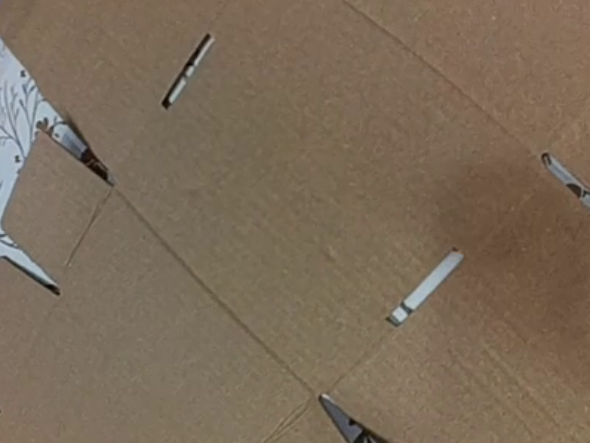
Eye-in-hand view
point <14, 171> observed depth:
20.8 cm
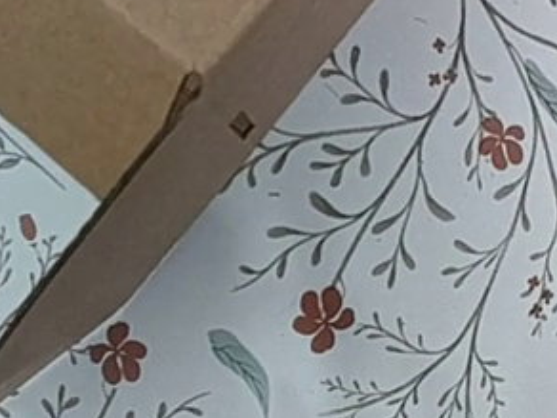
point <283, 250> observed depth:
19.0 cm
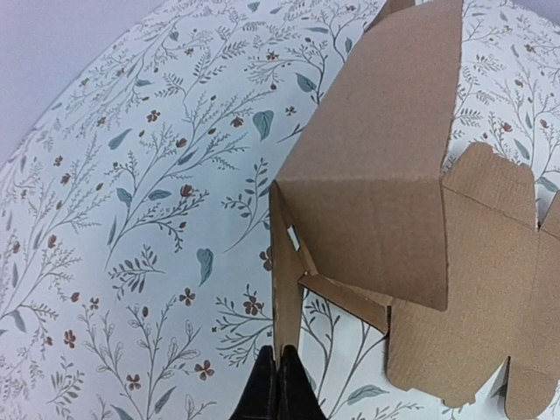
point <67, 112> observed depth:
33.4 cm
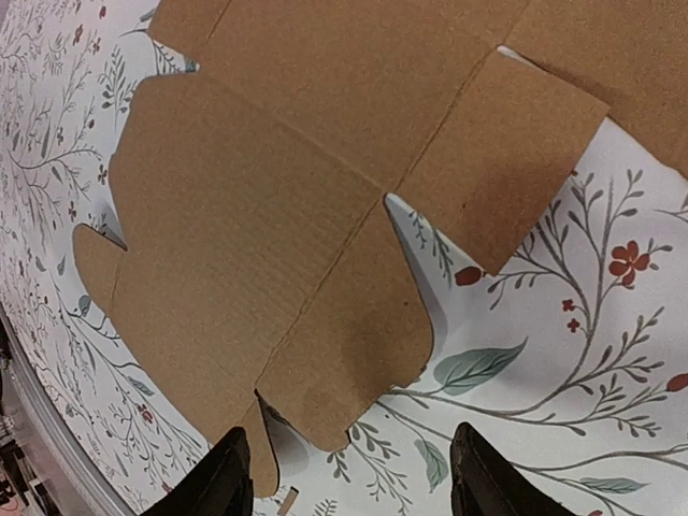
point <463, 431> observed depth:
8.5 cm
